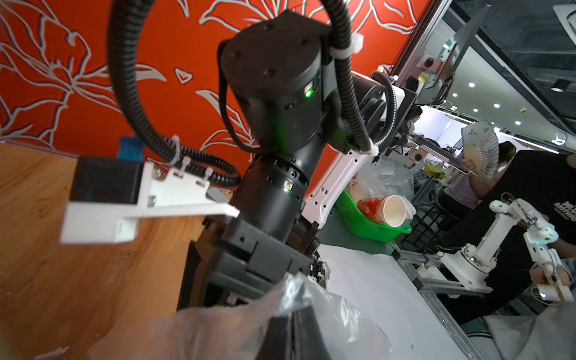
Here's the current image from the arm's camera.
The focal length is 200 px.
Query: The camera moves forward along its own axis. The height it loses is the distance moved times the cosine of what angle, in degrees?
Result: Approx. 64 deg
